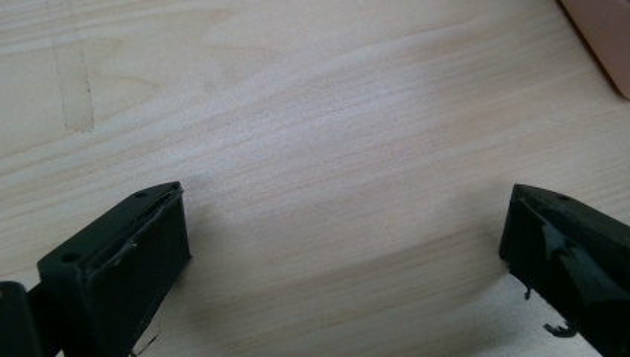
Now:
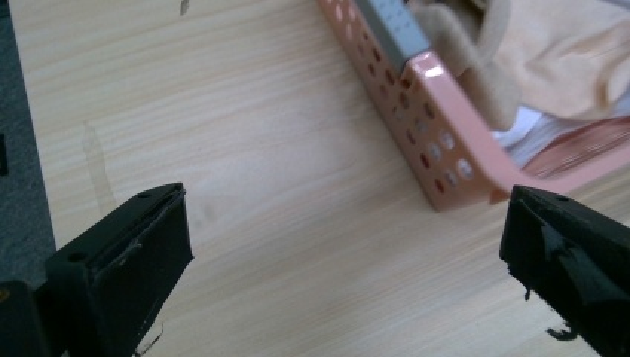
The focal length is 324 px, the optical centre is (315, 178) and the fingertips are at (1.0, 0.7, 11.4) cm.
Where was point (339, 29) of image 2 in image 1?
out of view
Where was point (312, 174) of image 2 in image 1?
[407, 26]
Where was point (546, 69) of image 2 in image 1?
out of view
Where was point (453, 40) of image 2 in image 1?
out of view
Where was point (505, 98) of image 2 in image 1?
out of view
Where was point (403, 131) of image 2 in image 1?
out of view
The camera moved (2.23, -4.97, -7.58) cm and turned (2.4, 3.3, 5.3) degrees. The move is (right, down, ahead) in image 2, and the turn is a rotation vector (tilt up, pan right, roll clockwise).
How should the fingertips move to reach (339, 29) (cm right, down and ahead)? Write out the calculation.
Match in image 1: out of view, so can't triangulate
Depth by eye ≈ 20.9 cm
Right of the camera = (x − centre x) × depth / focal length = (339 − 315) × 20.9 / 324 = 1.5 cm
Down from the camera = (y − centre y) × depth / focal length = (29 − 178) × 20.9 / 324 = -9.6 cm
Offset = (right, down, depth) − fingertips = (1.5, -9.6, 20.9) − (1.0, 0.7, 11.4) = (0.5, -10.3, 9.5) cm
Would closing now pinch that exact spot? no
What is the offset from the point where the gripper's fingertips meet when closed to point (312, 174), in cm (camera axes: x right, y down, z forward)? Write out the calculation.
Match in image 1: (407, 26)
Lens distortion: small
Corrected for the turn = (407, 26) rotated by (-2.4, -3.3, -5.3) degrees = (372, 37)
Shift in y = 37 − 174 = -137 px
Pixels from centre = 37 − 178 = -141 px
Depth = (focal length × move down − pixels from centre × move ahead) / shift = (324 × (-4.97) − (-141) × (-7.58)) / (-137) = (-1610.28 − 1068.78) / (-137) = -2679.06 / (-137) = 19.6 cm
Right of the camera = (x − centre x) × depth / focal length = (312 − 315) × 19.6 / 324 = -0.2 cm
Down from the camera = (y − centre y) × depth / focal length = (174 − 178) × 19.6 / 324 = -0.2 cm
Offset = (right, down, depth) − fingertips = (-0.2, -0.2, 19.6) − (1.0, 0.7, 11.4) = (-1.2, -0.9, 8.2) cm
Would closing now pinch that exact spot? no
